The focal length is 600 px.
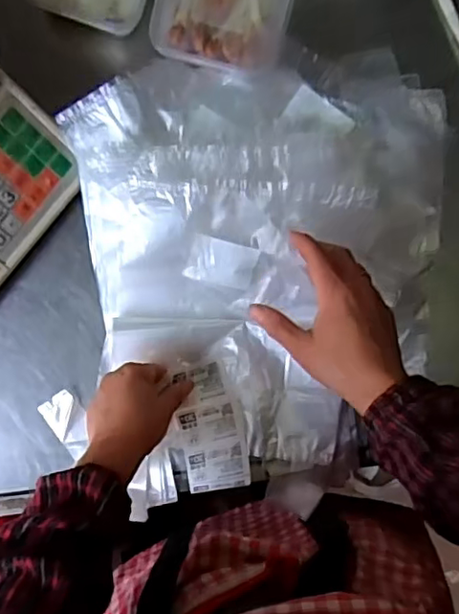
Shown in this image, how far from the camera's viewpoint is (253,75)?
55.0 cm

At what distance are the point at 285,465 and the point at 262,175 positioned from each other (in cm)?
26.0

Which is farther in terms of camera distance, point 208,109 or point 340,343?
point 208,109

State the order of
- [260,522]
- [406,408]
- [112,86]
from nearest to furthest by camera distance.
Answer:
[406,408], [112,86], [260,522]

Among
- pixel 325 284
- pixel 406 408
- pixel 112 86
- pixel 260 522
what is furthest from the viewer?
pixel 260 522

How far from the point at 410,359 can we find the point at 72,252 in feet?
1.088

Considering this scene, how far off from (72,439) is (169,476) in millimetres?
100

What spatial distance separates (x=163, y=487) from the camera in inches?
21.72

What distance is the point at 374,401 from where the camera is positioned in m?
0.422

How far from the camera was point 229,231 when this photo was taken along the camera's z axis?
0.521 m

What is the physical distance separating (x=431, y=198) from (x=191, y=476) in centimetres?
33.9

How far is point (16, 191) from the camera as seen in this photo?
529 mm

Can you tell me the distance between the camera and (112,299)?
553 mm

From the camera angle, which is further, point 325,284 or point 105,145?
point 105,145

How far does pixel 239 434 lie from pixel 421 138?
31.3 cm

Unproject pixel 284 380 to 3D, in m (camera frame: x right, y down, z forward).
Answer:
(0.051, 0.071, 0.556)

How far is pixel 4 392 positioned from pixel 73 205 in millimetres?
184

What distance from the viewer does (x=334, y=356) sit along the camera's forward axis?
0.442 meters

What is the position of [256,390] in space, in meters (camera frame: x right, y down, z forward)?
(0.025, 0.080, 0.555)

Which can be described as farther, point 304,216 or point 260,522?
point 260,522

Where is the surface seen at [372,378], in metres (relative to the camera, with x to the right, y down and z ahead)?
(0.102, 0.053, 0.428)

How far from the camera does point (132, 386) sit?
1.579 ft

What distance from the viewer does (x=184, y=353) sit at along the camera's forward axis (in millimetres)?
557
